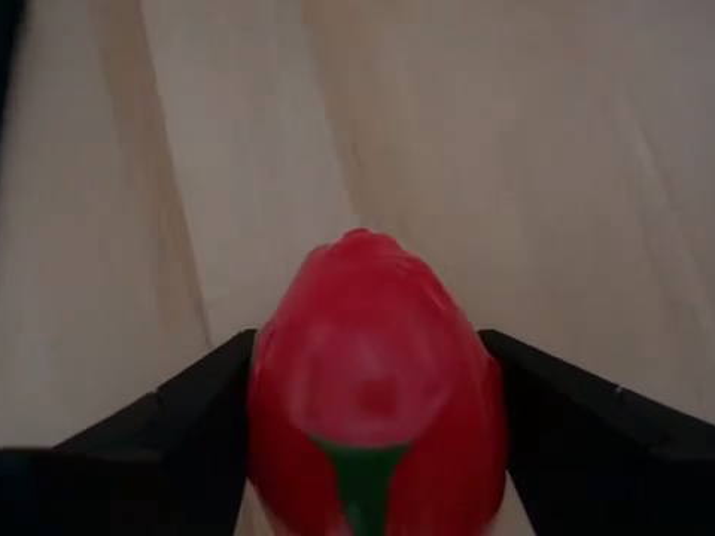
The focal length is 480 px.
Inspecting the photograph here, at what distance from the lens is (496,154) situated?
164mm

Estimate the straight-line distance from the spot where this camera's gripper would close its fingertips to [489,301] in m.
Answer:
0.058

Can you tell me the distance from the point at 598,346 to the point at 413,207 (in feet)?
0.237

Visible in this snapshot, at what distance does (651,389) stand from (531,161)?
0.082m

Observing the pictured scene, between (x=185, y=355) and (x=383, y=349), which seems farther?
(x=185, y=355)

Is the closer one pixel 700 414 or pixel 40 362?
pixel 40 362

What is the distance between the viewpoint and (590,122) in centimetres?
17.2

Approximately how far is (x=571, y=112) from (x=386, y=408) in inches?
5.42

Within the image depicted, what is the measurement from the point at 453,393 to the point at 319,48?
0.128m

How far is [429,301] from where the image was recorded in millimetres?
91

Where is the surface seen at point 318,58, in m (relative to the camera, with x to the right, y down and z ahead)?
(-0.014, -0.071, 0.162)

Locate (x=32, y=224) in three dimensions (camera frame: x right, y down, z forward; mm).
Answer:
(-97, -13, 136)

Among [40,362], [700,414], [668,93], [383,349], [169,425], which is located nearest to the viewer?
[169,425]

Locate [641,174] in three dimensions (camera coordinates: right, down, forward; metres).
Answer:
(0.097, -0.032, 0.171)

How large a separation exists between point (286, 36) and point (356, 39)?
0.94 inches

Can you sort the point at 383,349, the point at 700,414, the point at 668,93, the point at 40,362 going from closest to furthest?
the point at 383,349
the point at 40,362
the point at 700,414
the point at 668,93

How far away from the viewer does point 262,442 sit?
86 millimetres

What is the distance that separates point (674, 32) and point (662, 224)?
77 mm

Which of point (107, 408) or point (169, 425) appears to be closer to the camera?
point (169, 425)

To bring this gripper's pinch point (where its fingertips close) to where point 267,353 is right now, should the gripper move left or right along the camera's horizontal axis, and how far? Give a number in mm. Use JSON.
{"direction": "left", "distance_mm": 20}

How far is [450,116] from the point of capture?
16.5 cm

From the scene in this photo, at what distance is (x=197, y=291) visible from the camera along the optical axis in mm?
140

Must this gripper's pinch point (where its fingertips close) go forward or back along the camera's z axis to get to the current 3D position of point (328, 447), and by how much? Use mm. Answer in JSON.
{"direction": "back", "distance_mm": 28}

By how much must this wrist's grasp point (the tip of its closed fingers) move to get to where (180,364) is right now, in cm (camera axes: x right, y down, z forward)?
(-5.4, 0.7, 2.5)

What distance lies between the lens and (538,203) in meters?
0.163

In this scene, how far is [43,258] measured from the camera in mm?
135

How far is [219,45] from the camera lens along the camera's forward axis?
0.518 ft
